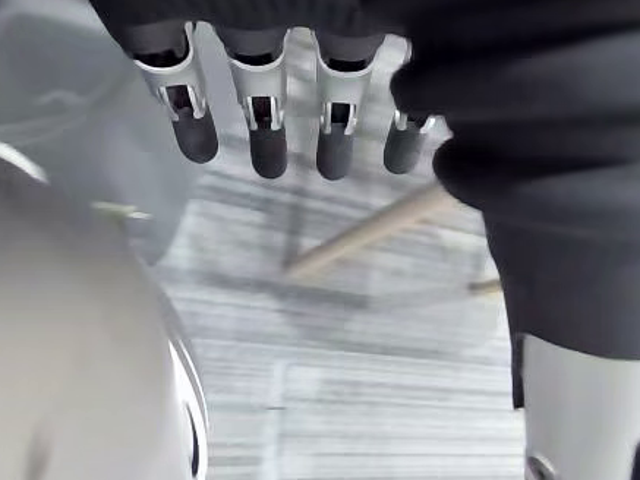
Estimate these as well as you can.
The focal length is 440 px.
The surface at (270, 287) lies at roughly 630 millimetres from the camera.
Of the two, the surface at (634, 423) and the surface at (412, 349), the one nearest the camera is the surface at (634, 423).
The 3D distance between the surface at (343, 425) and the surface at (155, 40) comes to 607 millimetres.
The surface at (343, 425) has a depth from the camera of 627 millimetres.
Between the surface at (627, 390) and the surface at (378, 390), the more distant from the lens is the surface at (378, 390).
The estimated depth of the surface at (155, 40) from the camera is 110 millimetres.
